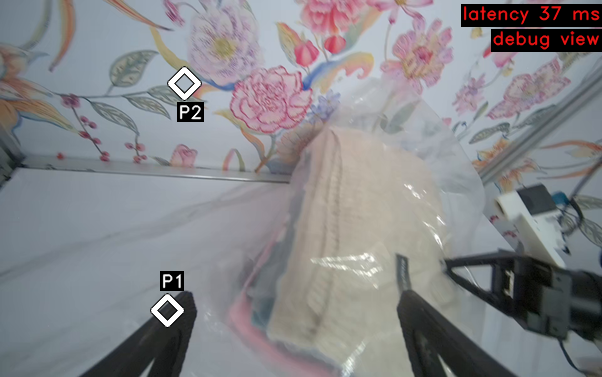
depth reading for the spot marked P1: 8.0 centimetres
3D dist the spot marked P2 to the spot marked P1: 37.5 centimetres
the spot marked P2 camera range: 35.9 centimetres
